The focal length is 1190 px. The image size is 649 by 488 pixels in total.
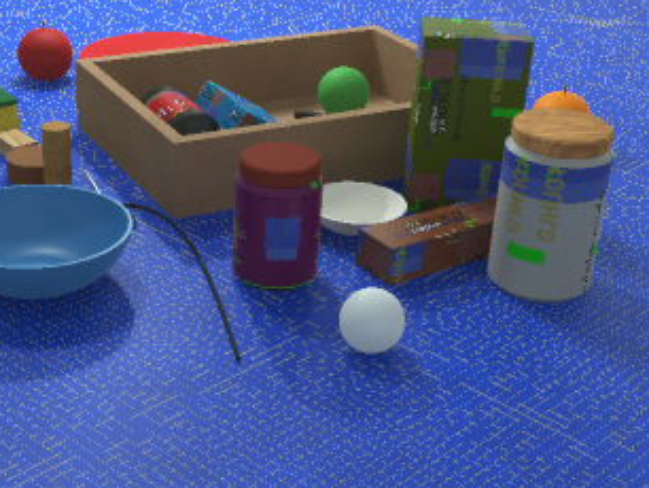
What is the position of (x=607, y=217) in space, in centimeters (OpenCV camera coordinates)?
(26.9, -2.5, 116.0)

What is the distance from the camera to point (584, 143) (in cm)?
93.5

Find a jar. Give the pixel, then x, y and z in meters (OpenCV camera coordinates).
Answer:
(276,217), at (-0.038, -0.021, 0.947)

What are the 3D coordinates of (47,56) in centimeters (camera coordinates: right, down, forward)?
(-32.4, -22.0, 138.6)

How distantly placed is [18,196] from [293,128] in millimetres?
266

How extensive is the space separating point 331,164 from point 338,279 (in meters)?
0.19

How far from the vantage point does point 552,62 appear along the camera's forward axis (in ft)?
5.25

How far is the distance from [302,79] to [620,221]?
0.43 m

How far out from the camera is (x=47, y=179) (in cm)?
111.6

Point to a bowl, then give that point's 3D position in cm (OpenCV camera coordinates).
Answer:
[32, 238], at (-25.2, -0.5, 101.9)

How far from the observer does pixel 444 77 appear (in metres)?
1.08

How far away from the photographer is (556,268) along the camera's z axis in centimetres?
97.6

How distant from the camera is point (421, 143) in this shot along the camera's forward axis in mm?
1111

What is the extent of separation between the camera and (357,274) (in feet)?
3.35

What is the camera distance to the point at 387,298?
2.912ft

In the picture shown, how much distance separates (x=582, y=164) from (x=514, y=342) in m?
0.15
